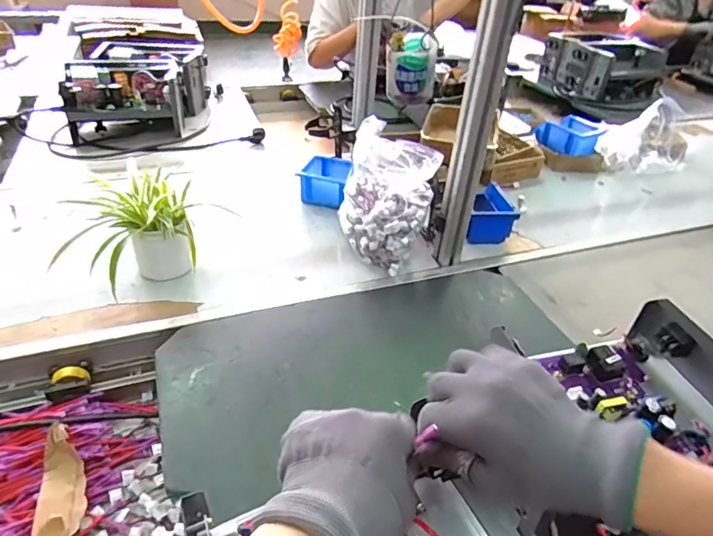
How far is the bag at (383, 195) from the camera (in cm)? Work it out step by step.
Edges: (370, 116), (395, 275)
Physical size ≈ 28.7 cm
Apparent size = √((395 − 370)² + (275 − 116)²) = 161 px
Focal length ≈ 490 px
Depth = focal length × physical size ÷ apparent size = 490 × 28.7 ÷ 161 = 87.3 cm
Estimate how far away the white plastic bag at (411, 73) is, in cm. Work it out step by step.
Edges: (411, 31), (411, 105)
Physical size ≈ 9.7 cm
Apparent size = 105 − 31 = 74 px
Depth = focal length × physical size ÷ apparent size = 490 × 9.7 ÷ 74 = 64.2 cm
